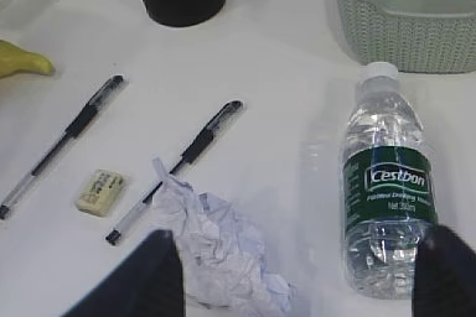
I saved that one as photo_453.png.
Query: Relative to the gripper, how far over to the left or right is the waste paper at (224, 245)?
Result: 0.038 m to the left.
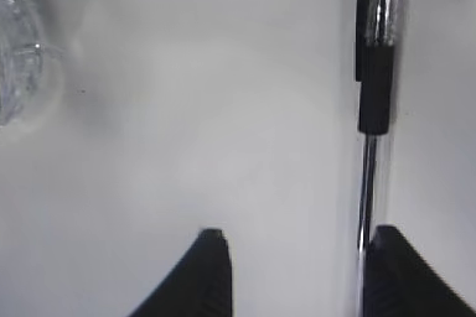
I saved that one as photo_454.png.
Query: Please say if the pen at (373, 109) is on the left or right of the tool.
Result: Right.
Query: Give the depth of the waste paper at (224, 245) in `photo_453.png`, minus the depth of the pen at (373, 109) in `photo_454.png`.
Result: 0.167 m.
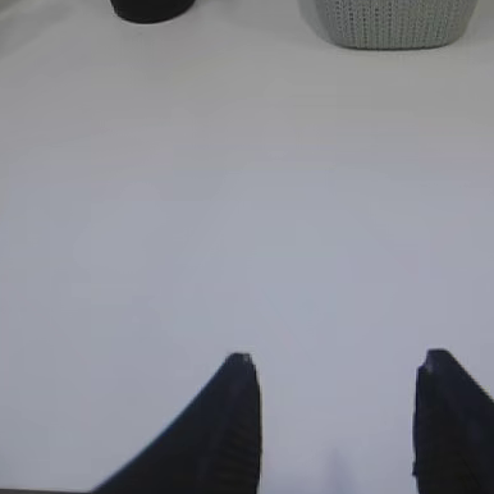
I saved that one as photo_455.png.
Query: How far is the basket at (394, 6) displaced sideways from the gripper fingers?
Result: 0.057 m to the right.
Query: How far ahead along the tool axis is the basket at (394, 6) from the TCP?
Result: 0.429 m.
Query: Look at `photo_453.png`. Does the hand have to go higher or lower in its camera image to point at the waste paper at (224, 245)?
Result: Down.
